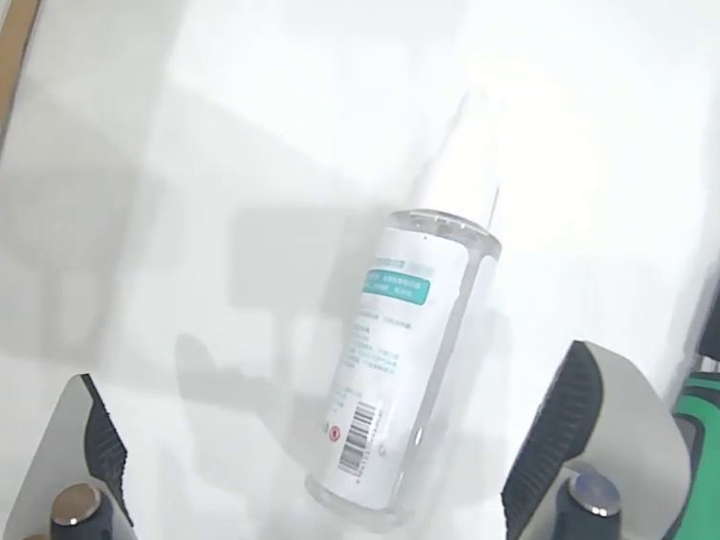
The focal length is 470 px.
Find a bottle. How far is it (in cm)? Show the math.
Position in the image: (438, 248)
Opposite edges: (362, 288), (462, 323)
Size in pixels = √((462 − 362)² + (323 − 288)²) = 106 px
Physical size ≈ 3.3 cm
Distance = focal length × physical size / size in pixels = 470 × 3.3 / 106 = 14.6 cm
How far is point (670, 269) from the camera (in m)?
0.17
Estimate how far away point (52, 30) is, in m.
0.19
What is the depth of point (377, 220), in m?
0.18
